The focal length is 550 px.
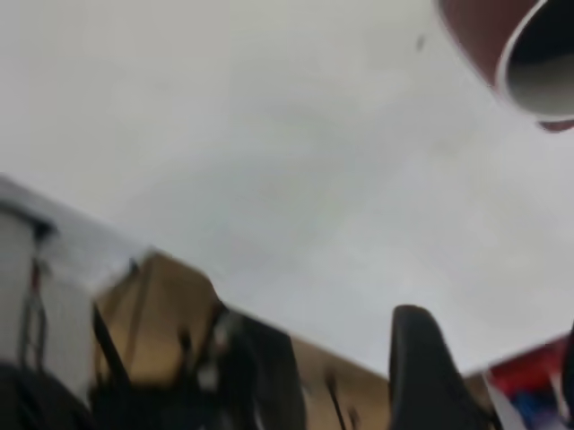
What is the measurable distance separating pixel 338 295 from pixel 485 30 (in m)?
0.376

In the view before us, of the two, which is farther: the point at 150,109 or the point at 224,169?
the point at 224,169

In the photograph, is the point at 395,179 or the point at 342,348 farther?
the point at 342,348

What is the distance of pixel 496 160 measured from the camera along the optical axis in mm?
431

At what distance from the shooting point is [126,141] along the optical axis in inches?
13.73

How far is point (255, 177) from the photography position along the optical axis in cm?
39.7

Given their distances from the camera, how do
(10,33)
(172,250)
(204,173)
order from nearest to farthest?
(10,33) < (204,173) < (172,250)

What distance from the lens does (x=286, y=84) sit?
333 millimetres

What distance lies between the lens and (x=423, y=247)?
1.700 feet

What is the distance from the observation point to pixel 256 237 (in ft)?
1.498

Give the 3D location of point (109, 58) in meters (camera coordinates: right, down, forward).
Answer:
(-0.099, -0.088, 0.299)

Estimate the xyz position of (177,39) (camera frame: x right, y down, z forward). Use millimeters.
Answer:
(-62, -98, 296)

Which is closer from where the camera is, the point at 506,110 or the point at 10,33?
the point at 10,33

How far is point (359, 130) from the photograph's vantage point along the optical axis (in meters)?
0.376

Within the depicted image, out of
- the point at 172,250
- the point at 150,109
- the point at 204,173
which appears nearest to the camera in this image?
the point at 150,109

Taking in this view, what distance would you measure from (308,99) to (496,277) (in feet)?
1.145

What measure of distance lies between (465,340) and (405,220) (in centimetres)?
31.7

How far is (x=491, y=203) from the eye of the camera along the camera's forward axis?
0.478m

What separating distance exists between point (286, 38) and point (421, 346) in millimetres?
240

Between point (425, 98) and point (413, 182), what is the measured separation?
0.088 meters

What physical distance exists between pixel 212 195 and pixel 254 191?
0.031 metres

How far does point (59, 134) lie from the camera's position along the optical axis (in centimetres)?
33.5

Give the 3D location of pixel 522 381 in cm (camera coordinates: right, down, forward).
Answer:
(61.1, 42.7, 147.9)
